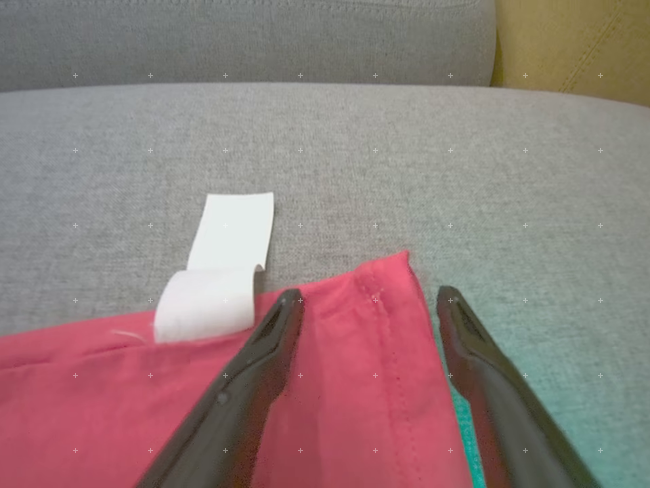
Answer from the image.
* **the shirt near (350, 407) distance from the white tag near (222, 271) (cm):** 5.7
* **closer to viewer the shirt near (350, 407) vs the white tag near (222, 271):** shirt
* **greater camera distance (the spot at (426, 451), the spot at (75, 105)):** spot at (75, 105)
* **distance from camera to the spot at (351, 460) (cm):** 8.0
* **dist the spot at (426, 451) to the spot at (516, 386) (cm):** 3.1
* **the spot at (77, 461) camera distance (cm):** 7.9
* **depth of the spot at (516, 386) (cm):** 6.3
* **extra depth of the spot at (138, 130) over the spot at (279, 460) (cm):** 7.6
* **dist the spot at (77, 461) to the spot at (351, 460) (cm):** 6.5
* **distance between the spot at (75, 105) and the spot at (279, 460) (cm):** 18.4
